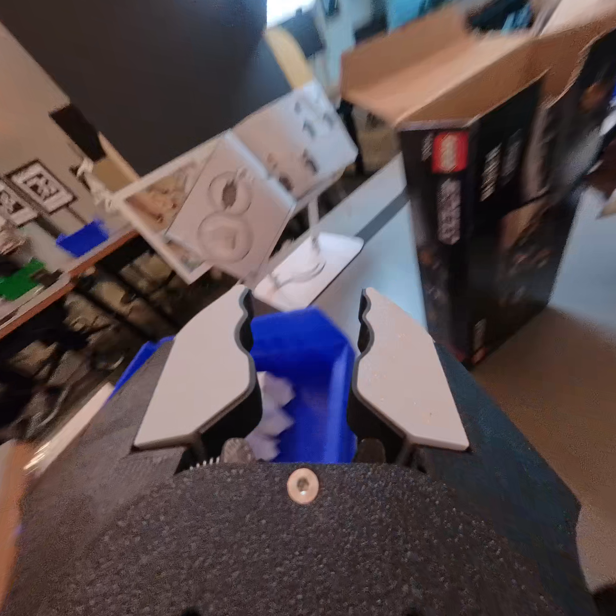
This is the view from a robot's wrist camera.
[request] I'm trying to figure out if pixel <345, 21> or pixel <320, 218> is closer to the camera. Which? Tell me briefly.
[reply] Going with pixel <320, 218>.
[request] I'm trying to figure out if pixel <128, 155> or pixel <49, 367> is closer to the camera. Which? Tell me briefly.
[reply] Going with pixel <128, 155>.
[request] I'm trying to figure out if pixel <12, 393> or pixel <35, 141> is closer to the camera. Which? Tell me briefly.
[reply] Going with pixel <12, 393>.
